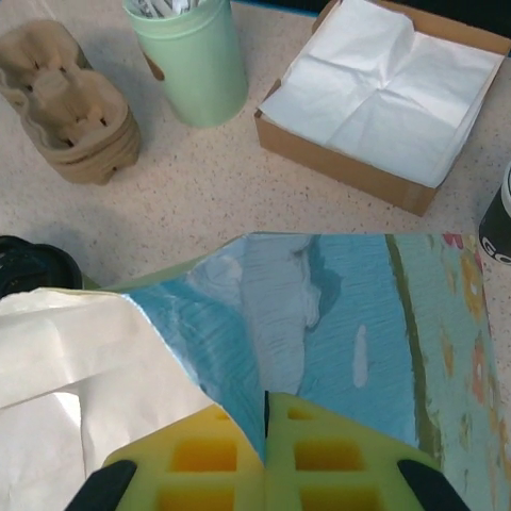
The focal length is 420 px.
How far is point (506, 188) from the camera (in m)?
0.334
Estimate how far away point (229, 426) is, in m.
0.073
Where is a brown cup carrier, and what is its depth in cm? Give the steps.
Pixel: (79, 121)
Opposite edges: (25, 129), (103, 75)
Span in the image = √((103 − 25)² + (129 − 75)²) = 95 px
Real span ≈ 10.2 cm
Distance = focal length × real span / span in the image = 420 × 10.2 / 95 = 45.1 cm
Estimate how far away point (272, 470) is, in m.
0.060
